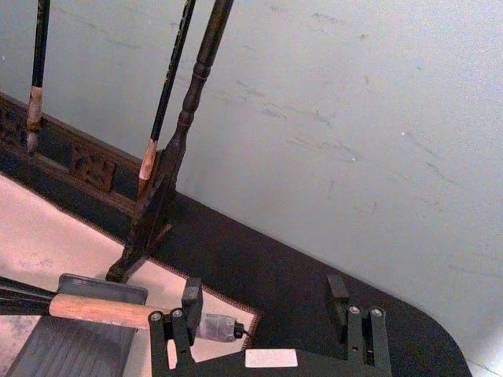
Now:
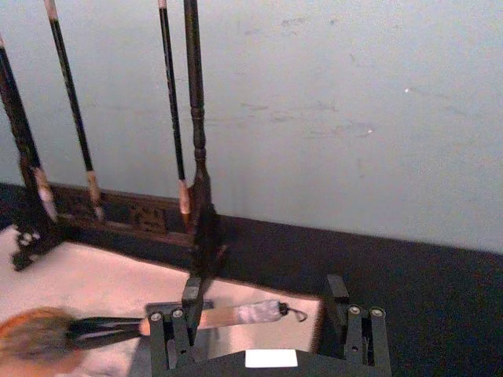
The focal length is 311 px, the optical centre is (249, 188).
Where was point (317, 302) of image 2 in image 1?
[253, 316]
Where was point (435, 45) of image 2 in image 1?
[445, 101]
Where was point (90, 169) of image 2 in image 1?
[38, 84]
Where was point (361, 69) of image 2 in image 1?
[370, 95]
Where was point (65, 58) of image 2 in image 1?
out of view
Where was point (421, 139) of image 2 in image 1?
[396, 184]
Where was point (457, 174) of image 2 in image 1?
[413, 227]
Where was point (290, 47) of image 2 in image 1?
[311, 43]
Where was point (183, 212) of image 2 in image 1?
[141, 176]
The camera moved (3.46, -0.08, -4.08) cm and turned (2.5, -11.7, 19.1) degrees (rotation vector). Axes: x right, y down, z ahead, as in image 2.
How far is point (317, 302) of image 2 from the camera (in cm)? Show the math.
Match in image 1: (253, 316)
Lens distortion: small
Without the rotation = (253, 316) rotated by (-2.5, 11.7, -19.1) degrees = (364, 317)
Shift in x = 364 - 317 = 47 px
Pixels from centre = 364 - 249 = 115 px
Depth = (focal length * move right - pixels from centre * move ahead) / shift = (311 * 3.46 - 115 * (-4.08)) / 47 = (1076.06 - (-469.2)) / 47 = 1545.26 / 47 = 32.9 cm
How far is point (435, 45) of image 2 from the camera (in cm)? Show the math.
Match in image 1: (445, 101)
Lens distortion: small
Without the rotation = (445, 101) rotated by (-2.5, 11.7, -19.1) degrees = (496, 24)
Shift in x = 496 - 435 = 61 px
Pixels from centre = 496 - 249 = 247 px
Depth = (focal length * move right - pixels from centre * move ahead) / shift = (311 * 3.46 - 247 * (-4.08)) / 61 = (1076.06 - (-1007.76)) / 61 = 2083.82 / 61 = 34.2 cm
